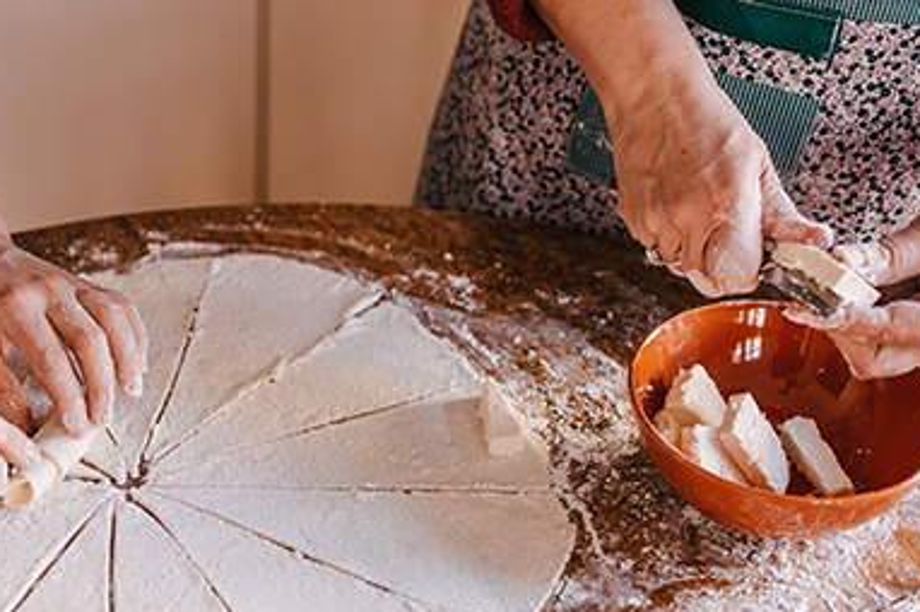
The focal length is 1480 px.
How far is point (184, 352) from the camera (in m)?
0.840
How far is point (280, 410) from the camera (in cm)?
80.1
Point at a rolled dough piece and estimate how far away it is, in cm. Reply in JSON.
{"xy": [174, 567], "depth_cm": 69.7}
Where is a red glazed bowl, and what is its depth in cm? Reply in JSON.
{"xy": [783, 391], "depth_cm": 80.7}
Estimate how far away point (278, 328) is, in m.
0.859
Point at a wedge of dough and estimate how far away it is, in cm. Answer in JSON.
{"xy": [413, 540], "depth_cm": 71.8}
